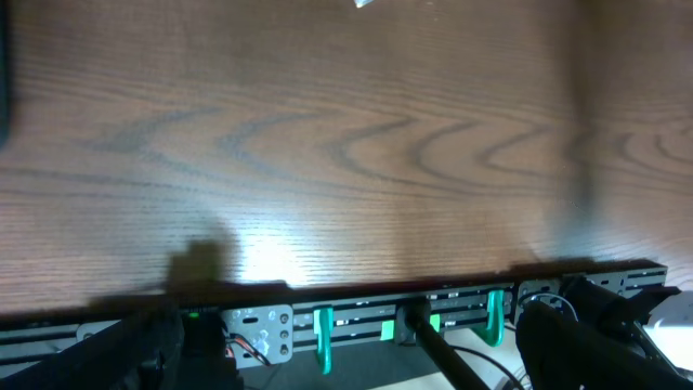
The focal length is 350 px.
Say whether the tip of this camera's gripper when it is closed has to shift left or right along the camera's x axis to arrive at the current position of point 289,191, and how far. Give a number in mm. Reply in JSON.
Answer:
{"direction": "left", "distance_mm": 64}

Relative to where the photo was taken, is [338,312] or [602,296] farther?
[602,296]

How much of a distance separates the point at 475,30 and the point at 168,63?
0.337m

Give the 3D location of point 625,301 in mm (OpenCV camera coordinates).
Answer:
(322, 123, 405)

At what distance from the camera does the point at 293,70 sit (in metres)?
0.362

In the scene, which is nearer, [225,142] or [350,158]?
[225,142]

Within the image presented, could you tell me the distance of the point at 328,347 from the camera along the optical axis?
15.39 inches

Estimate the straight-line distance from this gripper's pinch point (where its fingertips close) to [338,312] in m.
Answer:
0.327

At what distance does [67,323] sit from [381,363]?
1.124ft

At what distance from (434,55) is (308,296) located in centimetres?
31.3

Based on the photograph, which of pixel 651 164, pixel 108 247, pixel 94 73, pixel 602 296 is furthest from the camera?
pixel 651 164

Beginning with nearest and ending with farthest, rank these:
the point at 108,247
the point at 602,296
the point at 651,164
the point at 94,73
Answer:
the point at 94,73
the point at 108,247
the point at 602,296
the point at 651,164

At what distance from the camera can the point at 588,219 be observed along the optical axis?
0.514 m

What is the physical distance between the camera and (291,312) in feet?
1.244

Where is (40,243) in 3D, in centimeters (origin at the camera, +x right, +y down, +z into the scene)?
(-28.9, 4.4, 32.6)

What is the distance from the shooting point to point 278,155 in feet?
1.224

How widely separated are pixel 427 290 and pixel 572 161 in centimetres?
27.5

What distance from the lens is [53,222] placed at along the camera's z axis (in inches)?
12.82

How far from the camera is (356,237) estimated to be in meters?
0.415

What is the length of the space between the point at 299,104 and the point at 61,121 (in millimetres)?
217

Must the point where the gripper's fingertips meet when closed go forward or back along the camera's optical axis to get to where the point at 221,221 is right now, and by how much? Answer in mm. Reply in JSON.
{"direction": "forward", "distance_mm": 273}

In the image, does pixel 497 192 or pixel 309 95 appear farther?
pixel 497 192

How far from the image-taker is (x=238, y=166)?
36.3cm

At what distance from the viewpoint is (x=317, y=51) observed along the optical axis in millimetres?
365

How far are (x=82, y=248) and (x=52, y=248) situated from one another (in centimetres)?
2.4

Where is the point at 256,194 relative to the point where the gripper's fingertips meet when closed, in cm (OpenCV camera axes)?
(-9.8, -3.5, 27.8)

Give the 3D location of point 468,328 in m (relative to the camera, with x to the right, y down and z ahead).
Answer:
(0.164, 0.183, 0.482)
